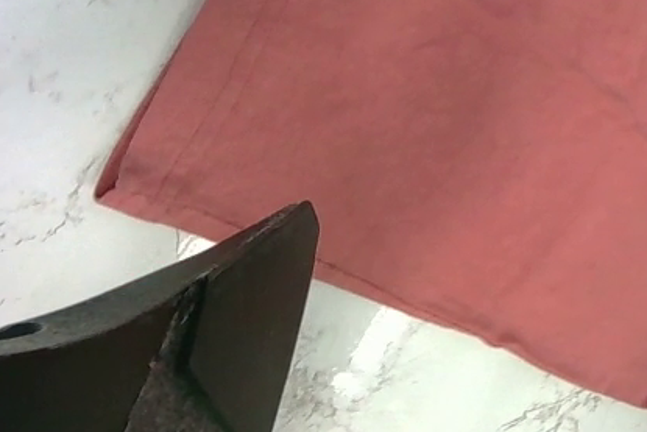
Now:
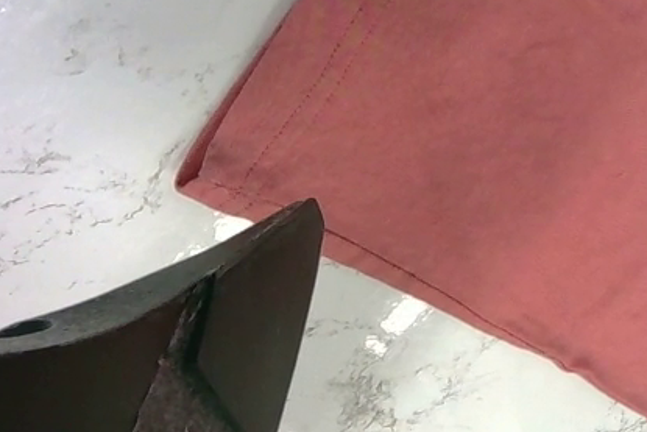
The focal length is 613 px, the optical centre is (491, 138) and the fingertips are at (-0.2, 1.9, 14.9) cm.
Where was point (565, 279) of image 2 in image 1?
[480, 259]
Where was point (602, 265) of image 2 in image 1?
[514, 244]
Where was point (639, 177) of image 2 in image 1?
[537, 157]
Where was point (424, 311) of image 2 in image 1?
[348, 299]
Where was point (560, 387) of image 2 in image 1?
[490, 363]
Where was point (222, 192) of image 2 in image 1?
[139, 199]
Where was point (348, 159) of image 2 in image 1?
[258, 161]
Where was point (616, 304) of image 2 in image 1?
[533, 280]
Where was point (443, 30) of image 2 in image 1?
[333, 38]
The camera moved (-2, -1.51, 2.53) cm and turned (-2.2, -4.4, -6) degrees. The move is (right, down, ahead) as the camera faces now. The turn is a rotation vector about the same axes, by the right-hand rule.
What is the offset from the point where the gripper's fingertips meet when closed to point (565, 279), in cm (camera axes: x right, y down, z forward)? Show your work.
In image 1: (480, 259)
Lens distortion: small
Without the rotation = (480, 259) rotated by (2.2, 4.4, 6) degrees = (516, 235)
Shift in x = 516 - 565 = -49 px
Pixels from centre = 516 - 491 = 25 px
Depth = (focal length × move right - pixels from centre × move ahead) / shift = (613 × (-2) - 25 × 2.53) / (-49) = (-1226 - 63.25) / (-49) = -1289.25 / (-49) = 26.3 cm
Right of the camera = (x - centre x) × depth / focal length = (565 - 491) × 26.3 / 613 = 3.2 cm
Down from the camera = (y - centre y) × depth / focal length = (279 - 138) × 26.3 / 613 = 6.0 cm
Offset = (right, down, depth) - fingertips = (3.2, 6.0, 26.3) - (-0.2, 1.9, 14.9) = (3.4, 4.1, 11.4) cm
Between the fingers? no
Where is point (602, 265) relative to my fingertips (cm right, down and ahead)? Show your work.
In image 1: (514, 244)
Lens distortion: small
Without the rotation = (514, 244) rotated by (2.2, 4.4, 6) degrees = (551, 225)
Shift in x = 551 - 602 = -51 px
Pixels from centre = 551 - 491 = 60 px
Depth = (focal length × move right - pixels from centre × move ahead) / shift = (613 × (-2) - 60 × 2.53) / (-51) = (-1226 - 151.8) / (-51) = -1377.8 / (-51) = 27.0 cm
Right of the camera = (x - centre x) × depth / focal length = (602 - 491) × 27.0 / 613 = 4.9 cm
Down from the camera = (y - centre y) × depth / focal length = (265 - 138) × 27.0 / 613 = 5.6 cm
Offset = (right, down, depth) - fingertips = (4.9, 5.6, 27.0) - (-0.2, 1.9, 14.9) = (5.1, 3.7, 12.1) cm
Between the fingers? no
